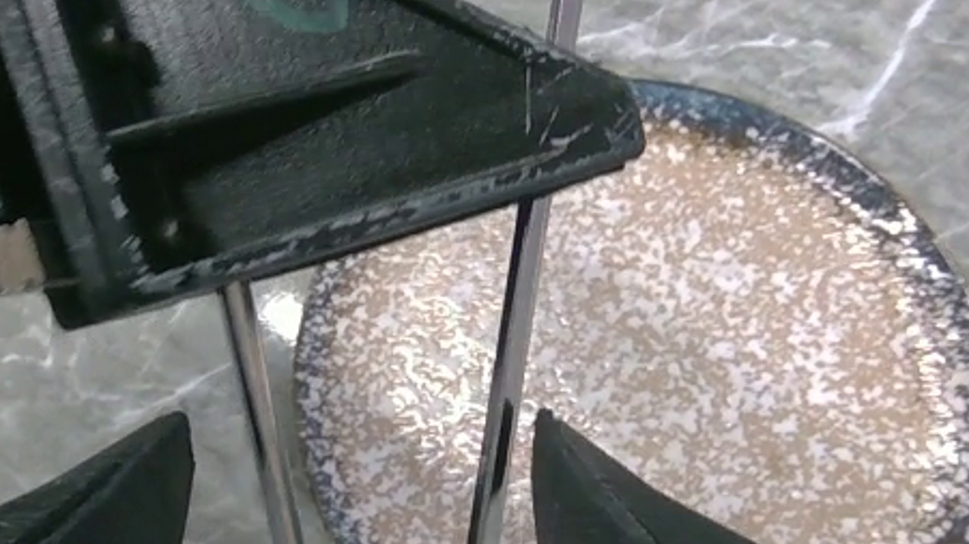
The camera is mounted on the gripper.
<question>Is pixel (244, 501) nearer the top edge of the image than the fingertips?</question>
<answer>no</answer>
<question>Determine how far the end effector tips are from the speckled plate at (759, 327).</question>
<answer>10.1 inches</answer>
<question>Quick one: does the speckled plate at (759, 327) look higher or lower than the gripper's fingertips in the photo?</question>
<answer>higher</answer>
